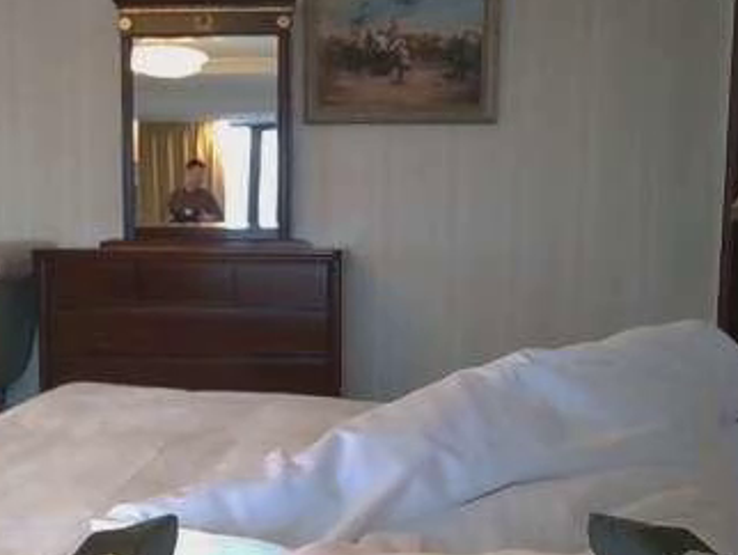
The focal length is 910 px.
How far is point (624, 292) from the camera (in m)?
3.559
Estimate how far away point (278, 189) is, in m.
3.548
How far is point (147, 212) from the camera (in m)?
3.583
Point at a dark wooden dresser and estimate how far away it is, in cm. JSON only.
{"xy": [152, 315], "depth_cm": 321.7}
